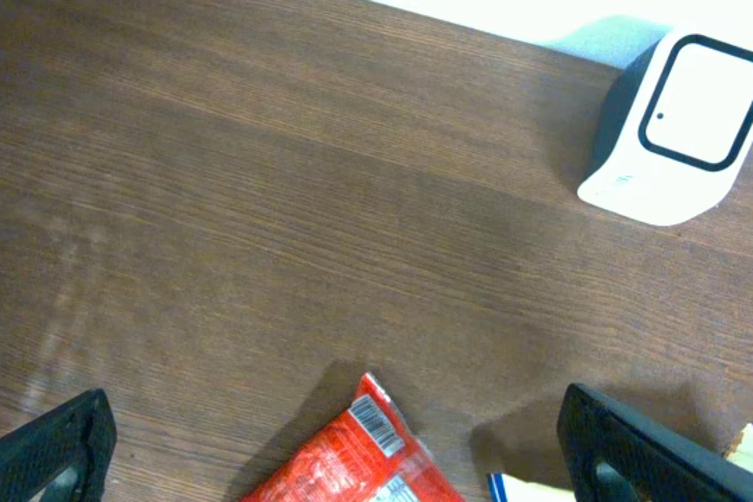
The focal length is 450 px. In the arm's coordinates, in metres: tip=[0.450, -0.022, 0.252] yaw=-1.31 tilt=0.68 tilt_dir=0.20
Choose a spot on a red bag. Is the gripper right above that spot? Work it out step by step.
Red bag: pixel (361, 462)
Spot straight below the gripper: (321, 370)
Offset right in the picture ~ 0.027 m
Offset up in the picture ~ -0.057 m
Picture right, in the arm's axes = (cos(yaw), sin(yaw)) = (cos(-1.31), sin(-1.31)) = (0.258, -0.966)
Picture up, in the arm's axes = (-sin(yaw), cos(yaw)) = (0.966, 0.258)
Move = offset right * picture right + offset up * picture up = 0.027 * (0.258, -0.966) + (-0.057) * (0.966, 0.258) = (-0.048, -0.041) m
Goal = tip + move = (0.450, -0.022) + (-0.048, -0.041) = (0.402, -0.063) m
Distance to move = sqrt((-0.048)**2 + (-0.041)**2) = 0.063 m
Lined up (within 0.02 m)? 0.063 >= 0.02, so no
